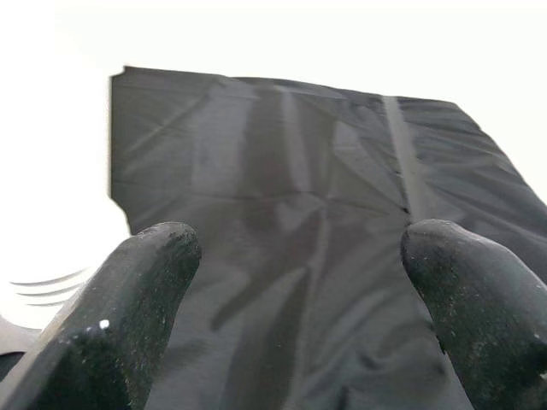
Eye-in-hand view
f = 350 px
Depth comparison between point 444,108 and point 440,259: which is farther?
Point 444,108 is further.
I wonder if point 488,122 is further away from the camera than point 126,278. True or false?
true
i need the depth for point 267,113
The depth is 387 mm.
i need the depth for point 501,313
Somewhere near 62 mm.
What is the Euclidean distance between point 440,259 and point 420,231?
They're about 13 mm apart.
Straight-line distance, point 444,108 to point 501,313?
Somewhere around 412 mm.
